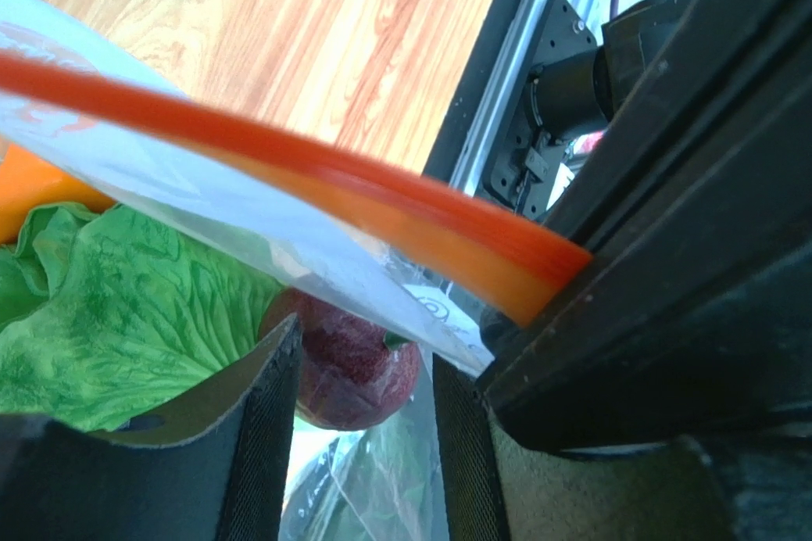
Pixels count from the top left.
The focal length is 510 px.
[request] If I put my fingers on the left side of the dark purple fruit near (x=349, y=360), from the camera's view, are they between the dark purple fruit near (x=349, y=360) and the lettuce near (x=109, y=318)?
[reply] yes
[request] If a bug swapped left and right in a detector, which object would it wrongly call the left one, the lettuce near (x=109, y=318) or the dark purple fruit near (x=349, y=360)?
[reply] the dark purple fruit
